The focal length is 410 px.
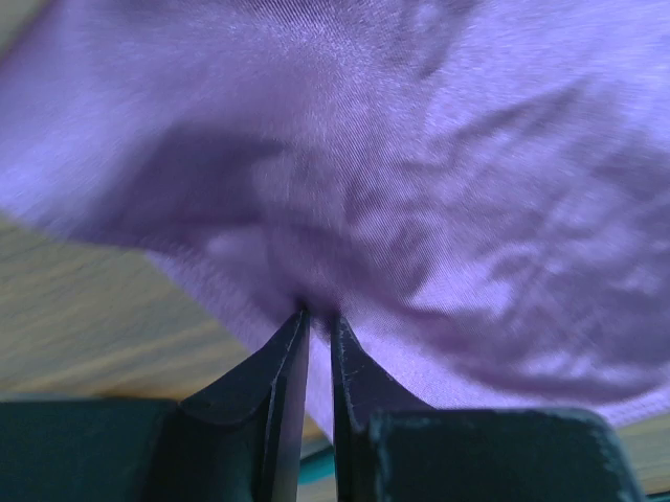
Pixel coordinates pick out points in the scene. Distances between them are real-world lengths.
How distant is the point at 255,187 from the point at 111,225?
1.45 inches

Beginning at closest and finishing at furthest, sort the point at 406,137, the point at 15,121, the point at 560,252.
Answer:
the point at 15,121 < the point at 406,137 < the point at 560,252

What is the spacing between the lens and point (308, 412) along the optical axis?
177 millimetres

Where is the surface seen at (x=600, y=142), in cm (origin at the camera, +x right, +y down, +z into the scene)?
(7.1, -3.1, 11.1)

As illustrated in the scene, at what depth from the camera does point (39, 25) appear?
76 millimetres

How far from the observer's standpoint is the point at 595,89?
10.2 centimetres

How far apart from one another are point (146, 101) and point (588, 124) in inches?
4.34

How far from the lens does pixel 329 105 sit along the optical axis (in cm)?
10.3

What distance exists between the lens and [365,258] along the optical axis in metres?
0.13

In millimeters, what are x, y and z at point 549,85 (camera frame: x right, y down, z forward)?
(53, -43, 102)

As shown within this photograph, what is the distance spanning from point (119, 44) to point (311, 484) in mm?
236

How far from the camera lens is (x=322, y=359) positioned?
0.16 m

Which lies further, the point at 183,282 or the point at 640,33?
the point at 183,282

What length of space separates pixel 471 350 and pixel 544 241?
53 mm

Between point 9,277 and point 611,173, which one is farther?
point 9,277

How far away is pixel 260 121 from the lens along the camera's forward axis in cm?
9.9

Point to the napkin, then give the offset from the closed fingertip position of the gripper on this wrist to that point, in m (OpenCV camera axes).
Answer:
[471, 157], offset (0.045, -0.052, -0.032)

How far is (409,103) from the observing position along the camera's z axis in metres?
0.11
